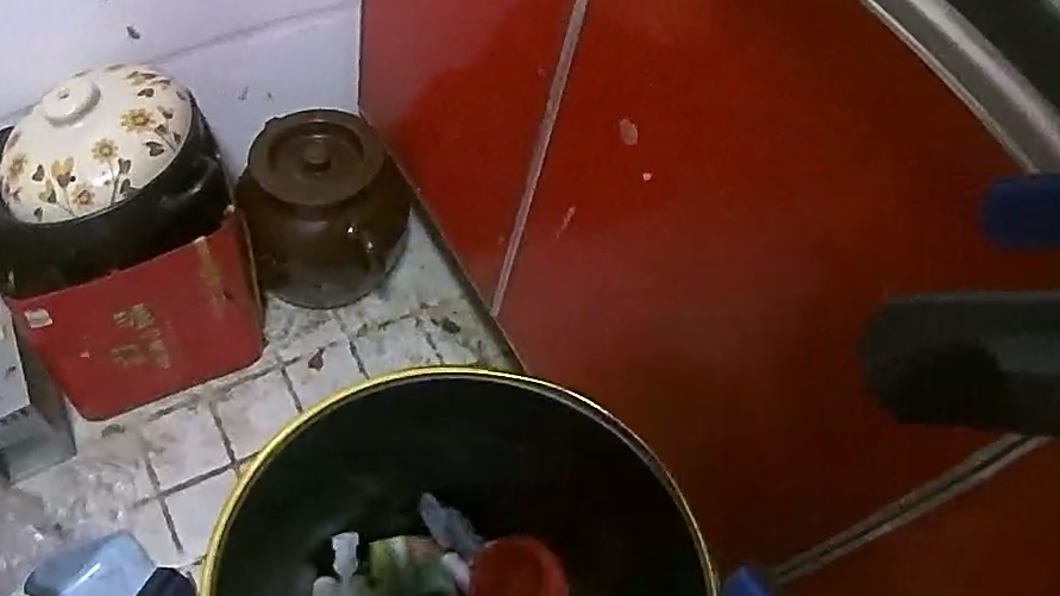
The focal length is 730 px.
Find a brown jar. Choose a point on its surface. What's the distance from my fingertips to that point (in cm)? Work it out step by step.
Where the fingertips would meet: at (451, 568), depth ≈ 13.1 cm
Brown jar: at (320, 193), depth ≈ 79.9 cm
Forward = object depth − fingertip depth = 79.9 − 13.1 = 66.8 cm
Right of the fingertips ≈ -14.9 cm
Down from the fingertips ≈ -24.2 cm
Straight-line distance = √(forward² + right² + down²) = √(66.8² + (-14.9)² + (-24.2)²) = 72.6 cm
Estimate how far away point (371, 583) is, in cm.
49.1
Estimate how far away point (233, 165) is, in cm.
97.0
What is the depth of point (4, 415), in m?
0.69
